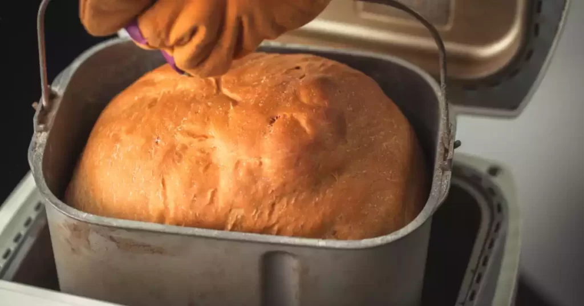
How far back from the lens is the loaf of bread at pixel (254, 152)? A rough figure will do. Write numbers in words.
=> four hundred eighteen millimetres
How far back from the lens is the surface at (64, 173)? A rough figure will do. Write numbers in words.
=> four hundred sixty millimetres
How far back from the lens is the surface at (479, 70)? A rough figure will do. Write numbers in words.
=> five hundred twenty-seven millimetres
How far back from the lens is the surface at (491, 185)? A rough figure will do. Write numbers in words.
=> four hundred ninety-eight millimetres
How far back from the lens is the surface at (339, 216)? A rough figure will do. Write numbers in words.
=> four hundred nine millimetres
